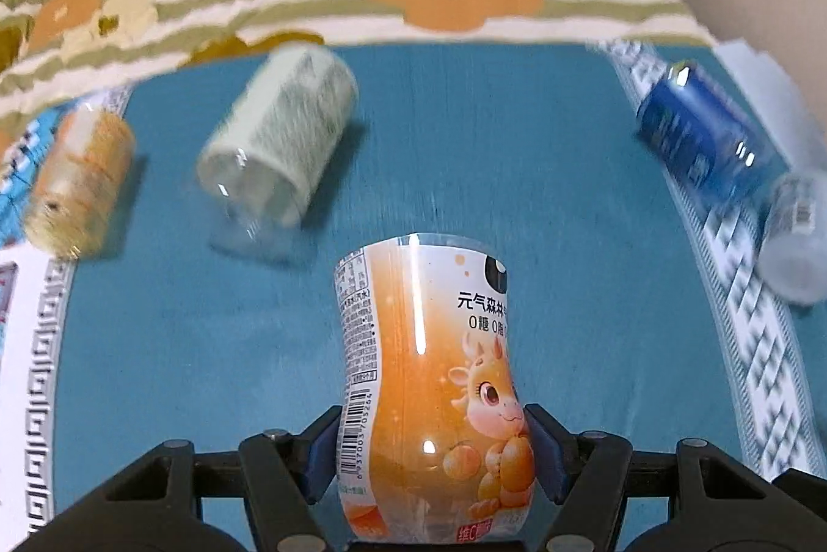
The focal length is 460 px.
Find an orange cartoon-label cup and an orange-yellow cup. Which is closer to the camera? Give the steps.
Orange cartoon-label cup: at (430, 378), depth ~ 11.5 cm
Orange-yellow cup: at (79, 176), depth ~ 18.9 cm
Depths: 11.5 < 18.9
Answer: orange cartoon-label cup
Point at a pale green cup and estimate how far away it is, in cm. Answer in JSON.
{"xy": [281, 139], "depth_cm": 19.2}
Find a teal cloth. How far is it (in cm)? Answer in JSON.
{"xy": [507, 145], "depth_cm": 26.8}
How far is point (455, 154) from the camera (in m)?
0.262
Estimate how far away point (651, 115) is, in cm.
25.3
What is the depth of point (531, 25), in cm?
59.3
